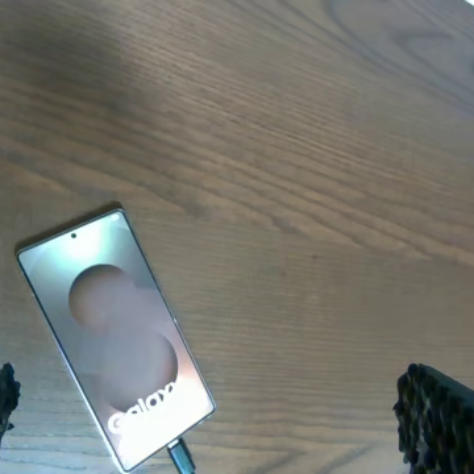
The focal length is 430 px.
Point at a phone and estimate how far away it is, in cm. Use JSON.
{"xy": [112, 321], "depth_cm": 28.9}
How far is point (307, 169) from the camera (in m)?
0.40
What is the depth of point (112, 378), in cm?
28.7
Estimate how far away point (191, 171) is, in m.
0.34
